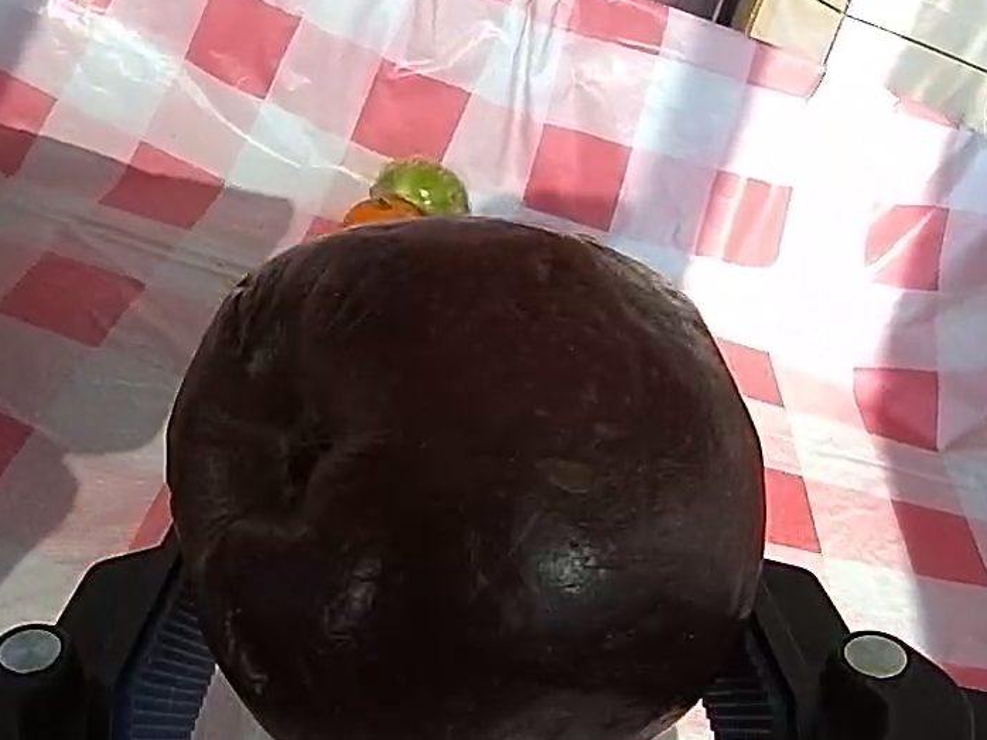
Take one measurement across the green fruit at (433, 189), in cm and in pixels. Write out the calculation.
Actual span ~ 4.9 cm
Edges: (383, 171), (469, 202)
Span in pixels = sqrt((469 - 383)**2 + (202 - 171)**2) = 91 px
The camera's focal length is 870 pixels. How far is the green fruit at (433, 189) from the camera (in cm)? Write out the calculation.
Distance = focal length * actual span / span in pixels = 870 * 4.9 / 91 = 46.8 cm
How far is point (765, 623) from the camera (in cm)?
8.1
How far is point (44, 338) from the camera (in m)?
0.35
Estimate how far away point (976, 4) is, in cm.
62.4
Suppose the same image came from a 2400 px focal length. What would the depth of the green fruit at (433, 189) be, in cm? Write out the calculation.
Distance = focal length * actual span / span in pixels = 2400 * 4.9 / 91 = 129.2 cm
